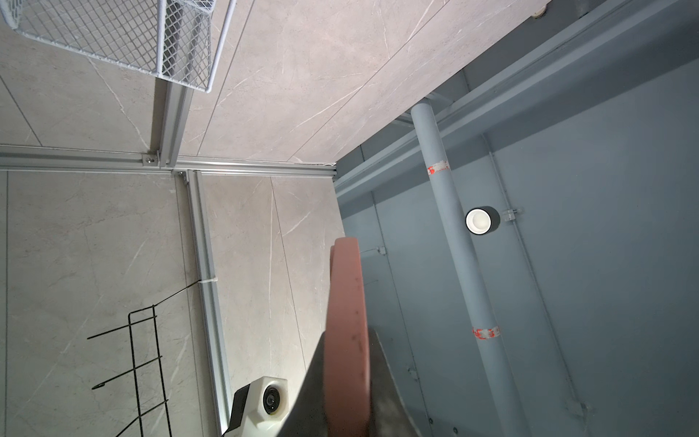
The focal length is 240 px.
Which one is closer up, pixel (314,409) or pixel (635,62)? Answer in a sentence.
Out of pixel (314,409) and pixel (635,62), closest to the camera is pixel (314,409).
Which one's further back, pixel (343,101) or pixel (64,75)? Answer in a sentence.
Comparing how far pixel (343,101) and pixel (64,75) are from the camera, the farther is pixel (343,101).
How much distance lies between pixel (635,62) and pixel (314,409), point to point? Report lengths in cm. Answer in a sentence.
Measured in 3D, the distance from pixel (635,62) to pixel (314,409) is 271.8 centimetres.
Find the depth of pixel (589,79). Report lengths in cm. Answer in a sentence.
In this image, the depth of pixel (589,79) is roughly 183.5 centimetres.
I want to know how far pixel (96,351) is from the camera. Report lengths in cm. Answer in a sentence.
The camera depth at pixel (96,351) is 46.1 centimetres.
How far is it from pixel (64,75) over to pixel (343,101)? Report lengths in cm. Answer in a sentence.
The direct distance between pixel (64,75) and pixel (343,101) works out to 45.1 centimetres.
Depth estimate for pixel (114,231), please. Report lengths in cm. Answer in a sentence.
Pixel (114,231) lies at roughly 52.3 centimetres from the camera.
